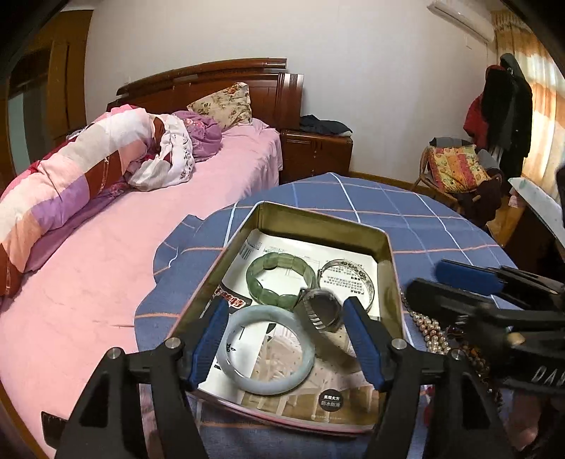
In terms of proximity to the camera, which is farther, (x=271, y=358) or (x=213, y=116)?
(x=213, y=116)

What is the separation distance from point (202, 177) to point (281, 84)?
3.780ft

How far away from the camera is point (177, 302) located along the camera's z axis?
182mm

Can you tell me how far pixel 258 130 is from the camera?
1.389m

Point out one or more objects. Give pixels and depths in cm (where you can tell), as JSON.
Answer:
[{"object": "pale jade bangle", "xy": [265, 350]}, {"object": "pearl strand", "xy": [429, 330]}, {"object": "blue checked table", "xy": [441, 219], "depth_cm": 34.1}, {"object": "silver bangle", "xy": [348, 282]}, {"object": "pink bed", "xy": [106, 247], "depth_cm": 43.0}, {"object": "green stone bracelet", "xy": [281, 279]}]

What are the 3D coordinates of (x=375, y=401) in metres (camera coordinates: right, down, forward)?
(0.070, 0.121, 0.123)

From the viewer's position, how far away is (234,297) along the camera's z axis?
0.187 m

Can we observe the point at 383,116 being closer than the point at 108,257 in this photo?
No

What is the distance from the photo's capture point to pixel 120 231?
0.487 meters

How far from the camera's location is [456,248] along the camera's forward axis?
28.0 cm

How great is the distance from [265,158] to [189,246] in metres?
0.925

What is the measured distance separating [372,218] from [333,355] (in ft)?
0.760

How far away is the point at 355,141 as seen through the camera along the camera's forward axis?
5.849 ft

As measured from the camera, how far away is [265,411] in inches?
4.54

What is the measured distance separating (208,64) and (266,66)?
0.503 metres

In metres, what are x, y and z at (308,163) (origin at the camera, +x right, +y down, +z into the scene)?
(0.179, -0.606, 1.560)

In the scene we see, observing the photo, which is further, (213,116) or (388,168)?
(388,168)

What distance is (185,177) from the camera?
0.735 m
